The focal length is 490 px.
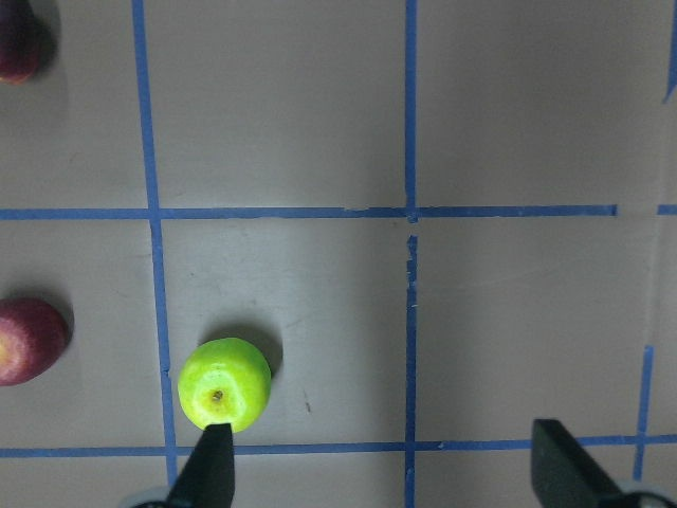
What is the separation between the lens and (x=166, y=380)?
0.482 meters

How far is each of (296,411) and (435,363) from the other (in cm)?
14.6

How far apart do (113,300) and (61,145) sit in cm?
14.9

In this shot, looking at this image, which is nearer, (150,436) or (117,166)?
(117,166)

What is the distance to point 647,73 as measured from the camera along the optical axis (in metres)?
0.448

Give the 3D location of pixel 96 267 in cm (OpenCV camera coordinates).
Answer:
(-23.0, 1.1, 46.2)

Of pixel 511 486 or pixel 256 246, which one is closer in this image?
pixel 256 246

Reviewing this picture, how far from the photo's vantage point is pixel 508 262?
1.549ft

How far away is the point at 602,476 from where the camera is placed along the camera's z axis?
112 mm

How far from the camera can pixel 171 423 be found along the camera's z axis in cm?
49.0

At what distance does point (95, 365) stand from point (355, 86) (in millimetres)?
364

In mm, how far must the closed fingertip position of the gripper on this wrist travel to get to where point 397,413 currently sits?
352

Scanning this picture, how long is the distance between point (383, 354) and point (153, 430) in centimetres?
24.2

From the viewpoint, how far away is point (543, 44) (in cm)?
44.2

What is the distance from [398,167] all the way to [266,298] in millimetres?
177

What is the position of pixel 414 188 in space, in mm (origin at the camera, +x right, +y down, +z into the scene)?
(68, -63, 459)

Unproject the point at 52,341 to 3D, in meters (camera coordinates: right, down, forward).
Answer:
(-0.261, 0.077, 0.443)

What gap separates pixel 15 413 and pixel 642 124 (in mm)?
663

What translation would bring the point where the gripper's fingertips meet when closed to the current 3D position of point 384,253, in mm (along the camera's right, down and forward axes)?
(29, -60, 308)

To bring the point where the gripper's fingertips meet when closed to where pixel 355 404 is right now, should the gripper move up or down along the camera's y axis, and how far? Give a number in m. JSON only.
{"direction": "down", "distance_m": 0.092}

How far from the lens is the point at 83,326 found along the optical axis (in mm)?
471

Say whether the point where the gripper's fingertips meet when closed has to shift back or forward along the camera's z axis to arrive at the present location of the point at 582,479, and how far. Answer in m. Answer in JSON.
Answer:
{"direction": "back", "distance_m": 0.047}

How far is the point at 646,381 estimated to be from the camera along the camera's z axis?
1.625ft

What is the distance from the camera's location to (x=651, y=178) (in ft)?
1.519

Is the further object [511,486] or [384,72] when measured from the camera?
[511,486]
